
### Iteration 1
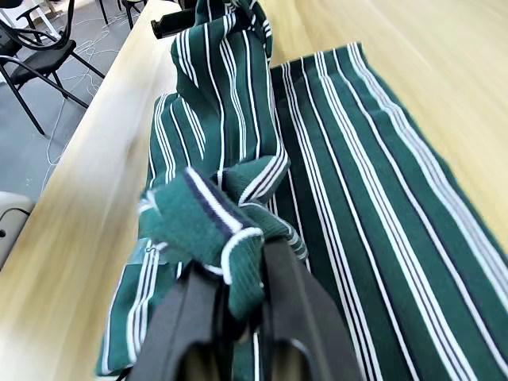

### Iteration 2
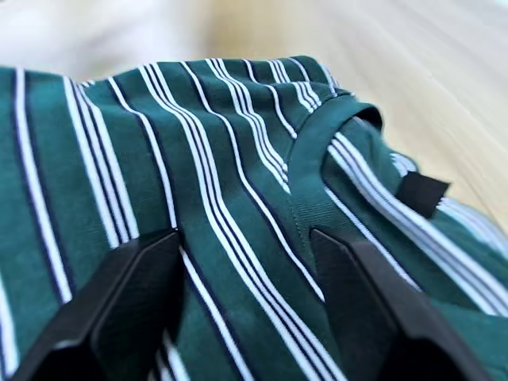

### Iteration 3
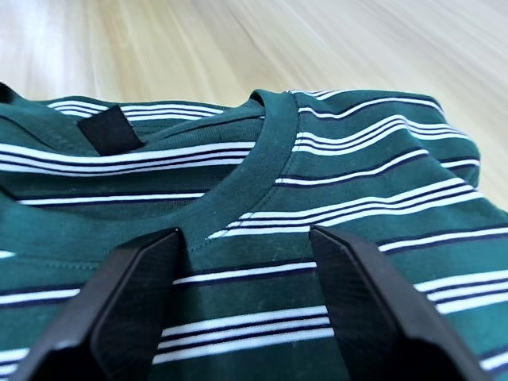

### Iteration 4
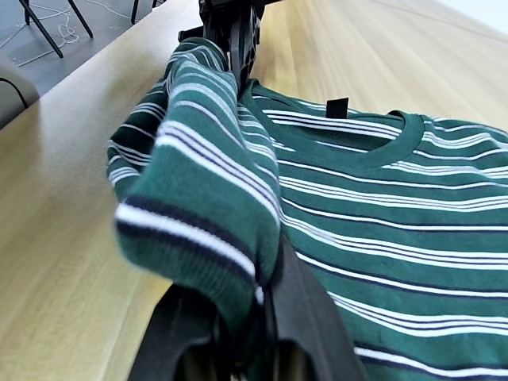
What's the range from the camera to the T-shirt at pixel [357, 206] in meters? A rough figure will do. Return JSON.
{"estimate_m": 0.15}
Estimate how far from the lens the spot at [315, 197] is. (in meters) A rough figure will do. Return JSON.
{"estimate_m": 0.15}
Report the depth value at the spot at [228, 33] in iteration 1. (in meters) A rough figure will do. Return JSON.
{"estimate_m": 0.21}
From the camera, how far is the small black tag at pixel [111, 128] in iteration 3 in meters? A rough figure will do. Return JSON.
{"estimate_m": 0.11}
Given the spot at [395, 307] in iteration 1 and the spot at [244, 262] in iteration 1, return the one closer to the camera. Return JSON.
{"estimate": "spot at [244, 262] in iteration 1"}
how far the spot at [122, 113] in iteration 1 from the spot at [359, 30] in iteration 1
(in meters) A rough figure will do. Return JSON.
{"estimate_m": 0.33}
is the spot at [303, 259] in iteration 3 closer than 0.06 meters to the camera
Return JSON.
{"estimate": false}
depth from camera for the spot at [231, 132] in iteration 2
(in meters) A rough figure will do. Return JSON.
{"estimate_m": 0.12}
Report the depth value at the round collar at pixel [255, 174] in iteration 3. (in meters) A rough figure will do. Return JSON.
{"estimate_m": 0.12}
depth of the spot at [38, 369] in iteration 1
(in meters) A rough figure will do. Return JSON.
{"estimate_m": 0.17}
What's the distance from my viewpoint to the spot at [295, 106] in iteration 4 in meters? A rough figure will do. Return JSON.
{"estimate_m": 0.21}
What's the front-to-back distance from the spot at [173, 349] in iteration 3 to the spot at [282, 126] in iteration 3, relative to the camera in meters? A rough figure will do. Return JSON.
{"estimate_m": 0.05}
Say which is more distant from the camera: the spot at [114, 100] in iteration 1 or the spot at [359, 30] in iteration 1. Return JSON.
{"estimate": "spot at [114, 100] in iteration 1"}
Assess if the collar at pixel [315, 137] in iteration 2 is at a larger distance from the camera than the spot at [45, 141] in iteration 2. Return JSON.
{"estimate": true}
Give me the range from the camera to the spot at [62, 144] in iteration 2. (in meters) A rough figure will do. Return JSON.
{"estimate_m": 0.09}
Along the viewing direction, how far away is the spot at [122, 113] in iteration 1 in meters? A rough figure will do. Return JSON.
{"estimate_m": 0.34}
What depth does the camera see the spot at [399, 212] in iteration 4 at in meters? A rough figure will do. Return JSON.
{"estimate_m": 0.15}
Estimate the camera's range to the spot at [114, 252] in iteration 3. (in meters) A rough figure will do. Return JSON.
{"estimate_m": 0.07}
